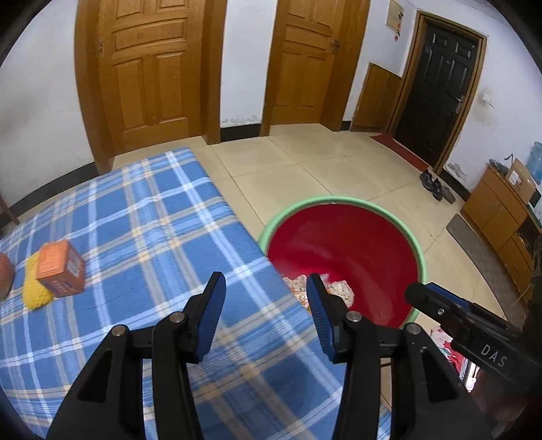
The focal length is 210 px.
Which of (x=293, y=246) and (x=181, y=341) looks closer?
(x=181, y=341)

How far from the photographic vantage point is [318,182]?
130.2cm

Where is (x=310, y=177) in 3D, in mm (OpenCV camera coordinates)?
(275, -307, 1330)

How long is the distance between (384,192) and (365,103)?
129.1 cm

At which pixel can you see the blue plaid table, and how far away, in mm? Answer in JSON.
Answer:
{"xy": [136, 220], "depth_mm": 224}

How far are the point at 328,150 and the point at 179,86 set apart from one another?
132.1 cm

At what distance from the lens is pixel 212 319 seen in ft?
0.29

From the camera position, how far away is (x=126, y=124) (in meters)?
1.18

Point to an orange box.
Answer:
(61, 269)

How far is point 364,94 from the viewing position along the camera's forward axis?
1786 millimetres

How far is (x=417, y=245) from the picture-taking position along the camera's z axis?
0.25 m

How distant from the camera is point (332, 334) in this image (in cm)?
6.9

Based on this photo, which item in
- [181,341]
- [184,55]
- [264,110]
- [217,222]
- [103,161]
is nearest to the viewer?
[181,341]

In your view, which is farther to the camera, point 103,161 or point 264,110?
point 264,110

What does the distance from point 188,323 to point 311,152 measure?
65.63 inches

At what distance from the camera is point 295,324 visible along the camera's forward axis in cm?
16.9

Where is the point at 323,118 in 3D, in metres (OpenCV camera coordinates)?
(0.609, -1.171, 2.054)

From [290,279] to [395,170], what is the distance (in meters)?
1.77

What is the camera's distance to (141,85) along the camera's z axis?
103.6 centimetres
